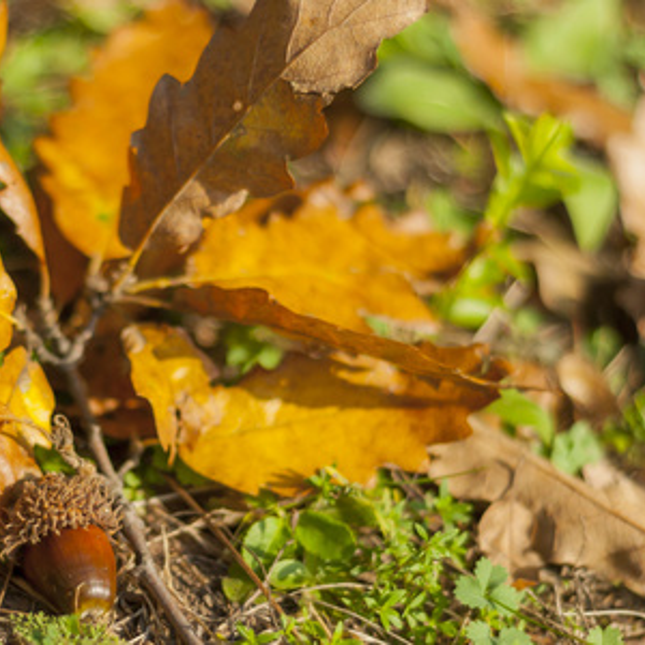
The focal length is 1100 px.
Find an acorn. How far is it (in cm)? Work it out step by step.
Location: (65, 540)
Edges: (44, 476), (89, 613)
Size in pixels = sqrt((89 - 44)^2 + (613 - 476)^2) = 144 px
Real size: about 3.1 cm
Distance = focal length * real size / size in pixels = 1100 * 3.1 / 144 = 23.7 cm
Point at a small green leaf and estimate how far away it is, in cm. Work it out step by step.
Location: (431, 97)
Edges: (366, 82), (499, 112)
Size in pixels = sqrt((499 - 366)^2 + (112 - 82)^2) = 136 px
Real size: about 5.0 cm
Distance = focal length * real size / size in pixels = 1100 * 5.0 / 136 = 40.4 cm
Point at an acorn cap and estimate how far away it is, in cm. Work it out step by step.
Location: (56, 508)
Edges: (3, 525), (110, 495)
Size in pixels = sqrt((110 - 3)^2 + (525 - 495)^2) = 111 px
Real size: about 2.4 cm
Distance = focal length * real size / size in pixels = 1100 * 2.4 / 111 = 23.8 cm
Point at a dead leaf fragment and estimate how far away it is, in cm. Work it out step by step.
Location: (289, 416)
Edges: (134, 385), (465, 433)
Size in pixels = sqrt((465 - 134)^2 + (433 - 385)^2) = 334 px
Real size: about 8.1 cm
Distance = focal length * real size / size in pixels = 1100 * 8.1 / 334 = 26.7 cm
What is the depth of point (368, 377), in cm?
27.0
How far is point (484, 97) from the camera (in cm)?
41.1
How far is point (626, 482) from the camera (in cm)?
28.7
